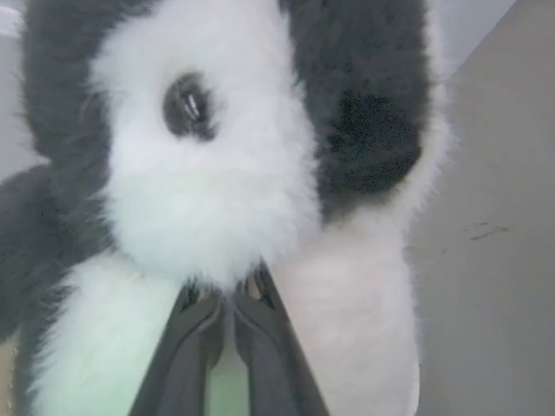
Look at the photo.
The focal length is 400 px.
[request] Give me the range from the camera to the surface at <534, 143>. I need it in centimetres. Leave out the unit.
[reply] 78.6
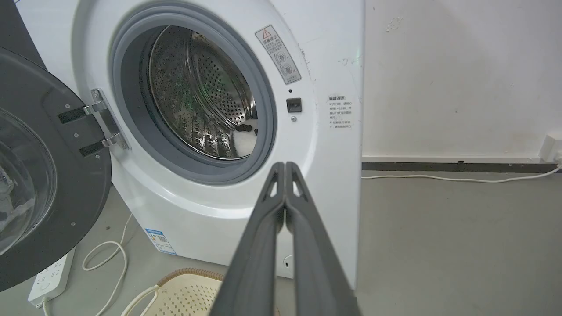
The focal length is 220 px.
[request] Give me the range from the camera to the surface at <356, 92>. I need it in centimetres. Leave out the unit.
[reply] 28.9
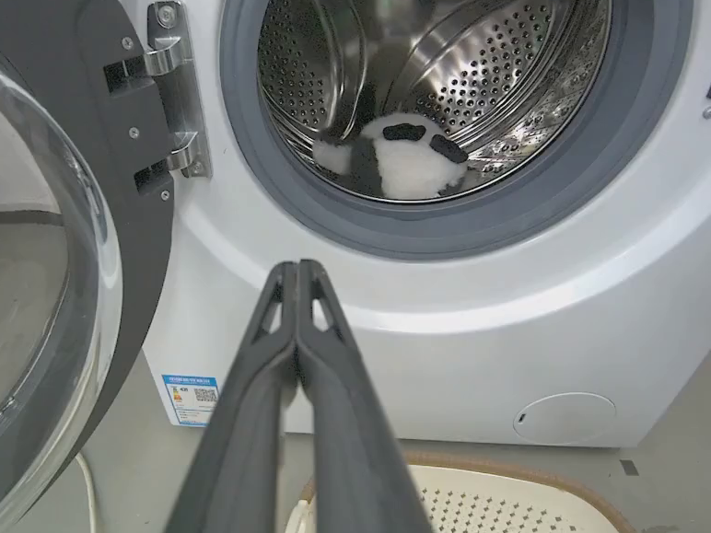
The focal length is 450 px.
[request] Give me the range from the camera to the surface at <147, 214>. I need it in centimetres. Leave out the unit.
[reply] 33.8
